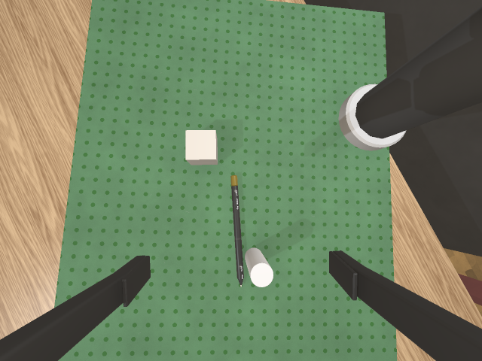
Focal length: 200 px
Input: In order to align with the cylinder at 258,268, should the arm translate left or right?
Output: right
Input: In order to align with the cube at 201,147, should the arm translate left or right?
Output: left
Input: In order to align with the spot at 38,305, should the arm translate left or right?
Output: left
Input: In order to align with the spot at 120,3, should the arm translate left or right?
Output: left
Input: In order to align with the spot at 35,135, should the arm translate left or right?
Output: left
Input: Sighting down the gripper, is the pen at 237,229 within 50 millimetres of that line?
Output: yes
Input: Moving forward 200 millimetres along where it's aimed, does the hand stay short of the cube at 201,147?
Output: no
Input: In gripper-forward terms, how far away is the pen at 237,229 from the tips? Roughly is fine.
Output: about 133 millimetres
